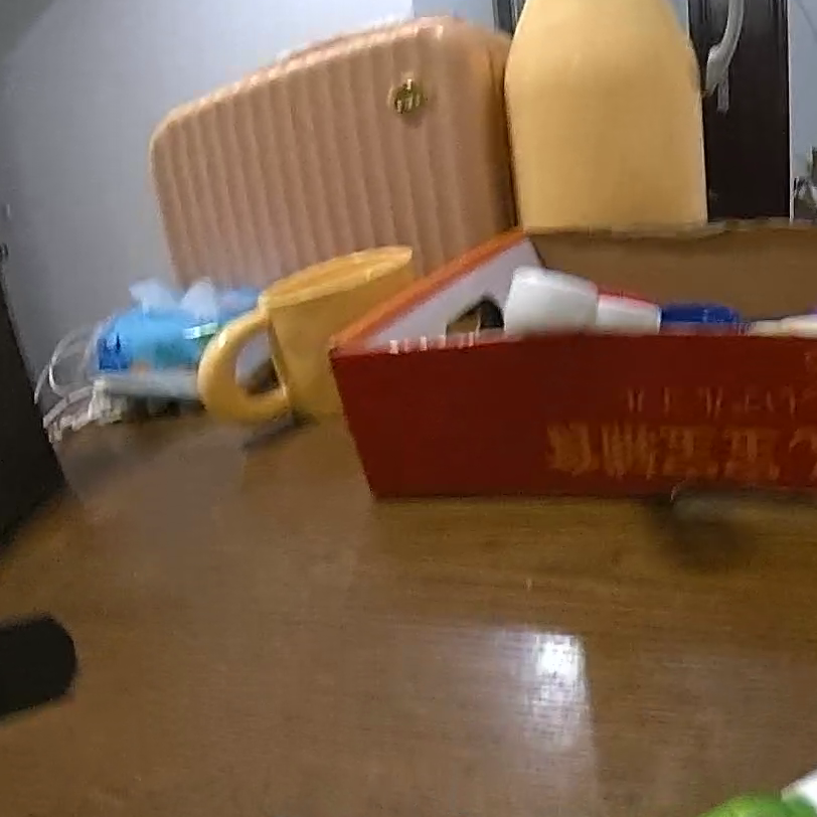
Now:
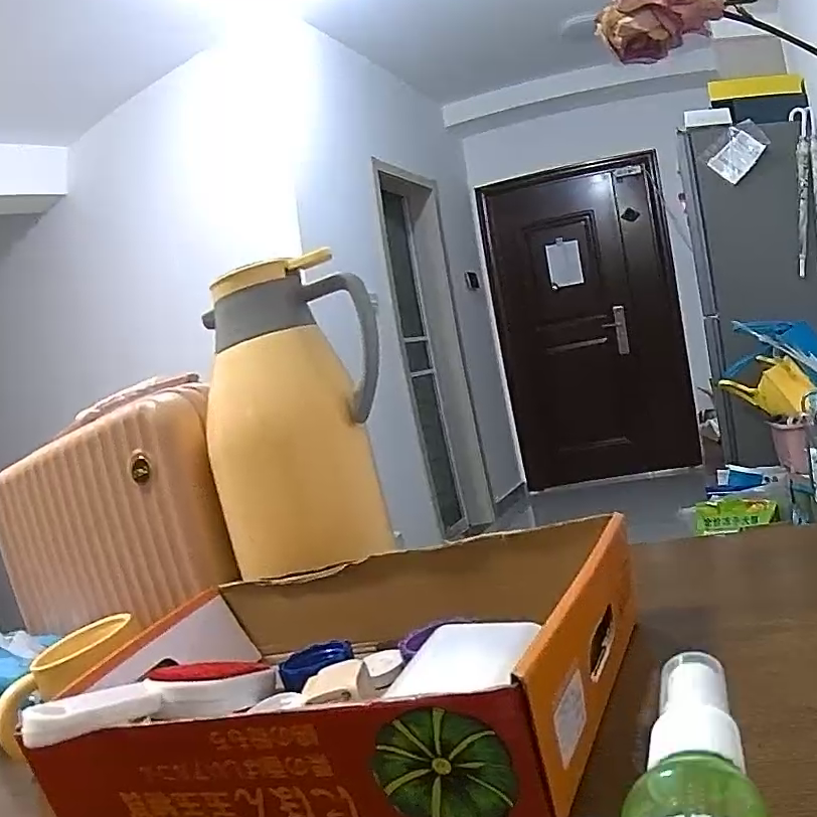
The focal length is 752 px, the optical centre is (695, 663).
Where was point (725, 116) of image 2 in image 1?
out of view
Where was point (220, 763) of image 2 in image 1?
[796, 394]
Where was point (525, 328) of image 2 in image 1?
hidden
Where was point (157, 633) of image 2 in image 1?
[476, 265]
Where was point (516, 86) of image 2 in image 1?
out of view
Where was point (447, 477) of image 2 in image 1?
hidden
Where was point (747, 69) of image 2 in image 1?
out of view
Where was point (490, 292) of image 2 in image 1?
hidden
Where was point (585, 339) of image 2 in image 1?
hidden
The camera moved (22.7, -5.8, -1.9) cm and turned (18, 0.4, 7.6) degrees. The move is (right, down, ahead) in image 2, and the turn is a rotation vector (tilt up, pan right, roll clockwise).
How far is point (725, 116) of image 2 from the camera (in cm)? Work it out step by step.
Match in image 1: out of view, so can't triangulate
Depth by eye ≈ 239.1 cm
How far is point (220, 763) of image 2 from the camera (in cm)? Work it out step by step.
Match in image 1: (796, 394)
Lens distortion: too large to triangulate
Depth by eye ≈ 27.2 cm
